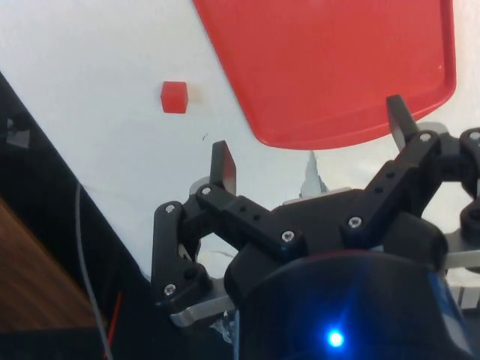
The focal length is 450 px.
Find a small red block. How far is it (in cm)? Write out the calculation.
Position in the image: (174, 97)
Endpoints: (173, 112), (175, 81)
Size in the image = √((175 - 173)² + (112 - 81)²) = 31 px
Actual size ≈ 3.9 cm
Distance = focal length × actual size / size in the image = 450 × 3.9 / 31 = 56.6 cm
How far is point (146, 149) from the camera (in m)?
0.67
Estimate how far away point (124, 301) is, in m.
1.23
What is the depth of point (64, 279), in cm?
103.8
